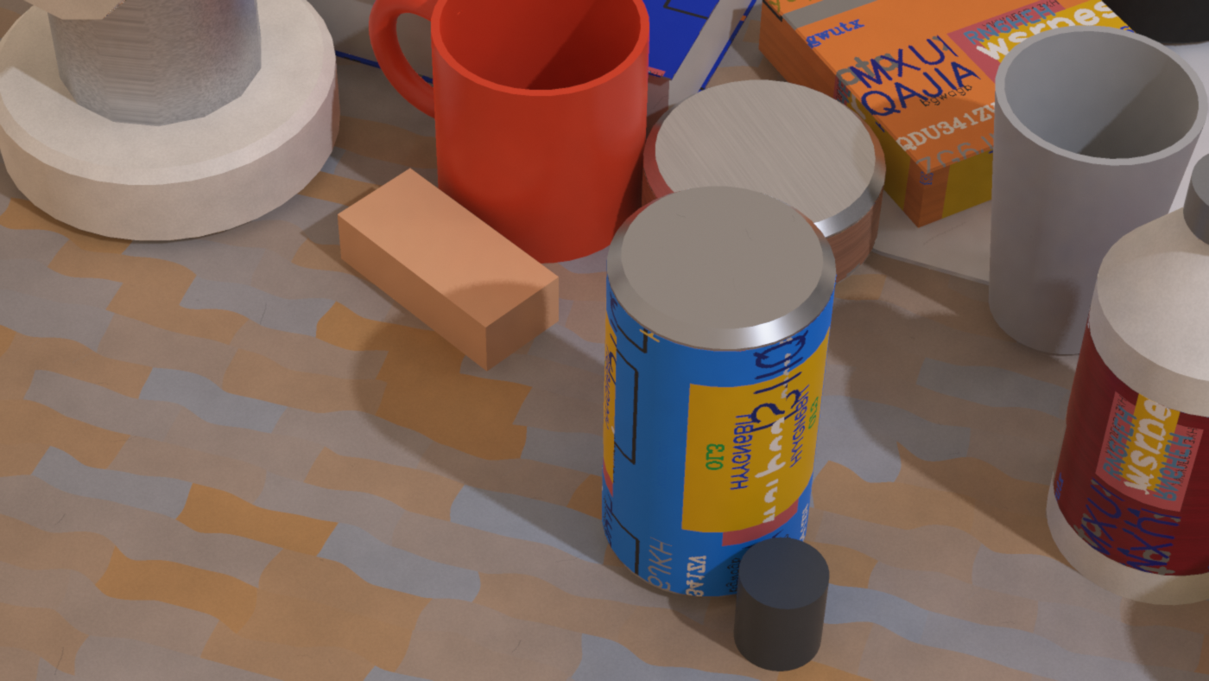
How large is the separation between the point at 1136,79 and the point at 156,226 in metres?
0.34

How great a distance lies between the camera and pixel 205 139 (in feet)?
2.86

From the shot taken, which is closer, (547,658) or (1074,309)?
(547,658)

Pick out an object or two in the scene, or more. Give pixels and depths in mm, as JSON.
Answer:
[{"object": "cup", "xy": [1071, 192], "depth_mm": 787}, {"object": "block", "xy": [449, 269], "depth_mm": 848}]

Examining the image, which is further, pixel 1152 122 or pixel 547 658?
pixel 1152 122

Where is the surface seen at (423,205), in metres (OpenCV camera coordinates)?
(-0.063, -0.047, 0.869)

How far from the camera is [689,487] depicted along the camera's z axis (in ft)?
2.42

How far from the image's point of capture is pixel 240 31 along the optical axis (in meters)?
0.87

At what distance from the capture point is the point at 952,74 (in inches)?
35.76

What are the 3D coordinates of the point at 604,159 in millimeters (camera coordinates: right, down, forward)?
(0, -62, 854)

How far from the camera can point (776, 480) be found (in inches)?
29.24

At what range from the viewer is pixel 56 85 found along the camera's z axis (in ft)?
2.92

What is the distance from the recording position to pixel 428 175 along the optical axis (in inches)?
35.88

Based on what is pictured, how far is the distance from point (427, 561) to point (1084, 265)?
23.5 cm

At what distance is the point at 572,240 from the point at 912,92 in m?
0.14

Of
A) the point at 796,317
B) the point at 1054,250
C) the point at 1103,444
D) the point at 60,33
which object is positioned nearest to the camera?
the point at 796,317

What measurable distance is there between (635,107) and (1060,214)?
15.2cm

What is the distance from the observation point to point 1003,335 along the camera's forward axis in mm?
860
